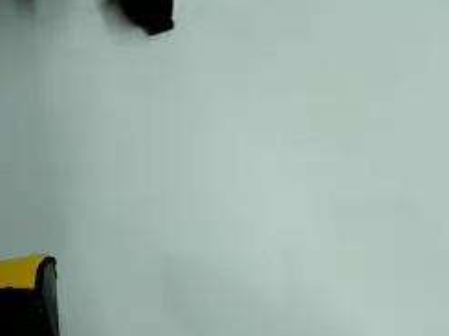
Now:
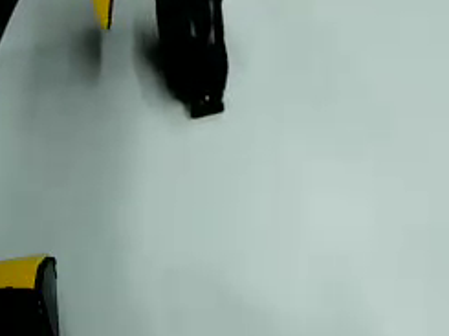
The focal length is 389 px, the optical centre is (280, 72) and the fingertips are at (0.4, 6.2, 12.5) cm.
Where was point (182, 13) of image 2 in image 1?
out of view
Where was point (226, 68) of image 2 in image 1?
out of view
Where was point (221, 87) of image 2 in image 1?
[169, 10]
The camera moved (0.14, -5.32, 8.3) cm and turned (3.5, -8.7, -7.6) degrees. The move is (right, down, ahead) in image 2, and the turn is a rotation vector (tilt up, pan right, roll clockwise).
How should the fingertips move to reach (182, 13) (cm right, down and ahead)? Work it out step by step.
Same point in image 1: out of view, so can't triangulate
Depth: about 25.2 cm
Right of the camera: about -6.6 cm
Down from the camera: about -3.9 cm
Offset = (right, down, depth) - fingertips = (-6.6, -3.9, 25.2) - (0.4, 6.2, 12.5) = (-7.0, -10.1, 12.7) cm
Between the fingers? no
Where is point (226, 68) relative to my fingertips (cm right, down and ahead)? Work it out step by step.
Same point in image 1: out of view, so can't triangulate
Depth: about 27.1 cm
Right of the camera = (x - centre x) * depth / focal length = (226 - 280) * 27.1 / 389 = -3.8 cm
Down from the camera = (y - centre y) * depth / focal length = (68 - 72) * 27.1 / 389 = -0.3 cm
Offset = (right, down, depth) - fingertips = (-3.8, -0.3, 27.1) - (0.4, 6.2, 12.5) = (-4.2, -6.5, 14.6) cm
Between the fingers? no
